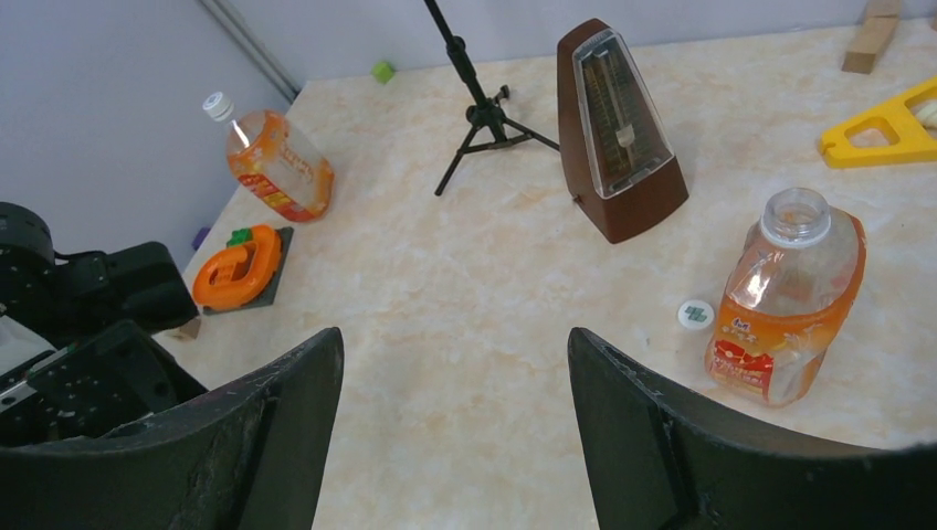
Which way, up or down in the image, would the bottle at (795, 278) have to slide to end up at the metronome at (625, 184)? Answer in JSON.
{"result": "up"}
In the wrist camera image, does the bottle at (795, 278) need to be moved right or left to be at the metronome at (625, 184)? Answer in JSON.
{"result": "left"}
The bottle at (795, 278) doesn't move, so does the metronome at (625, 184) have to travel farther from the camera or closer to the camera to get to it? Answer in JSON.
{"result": "closer"}
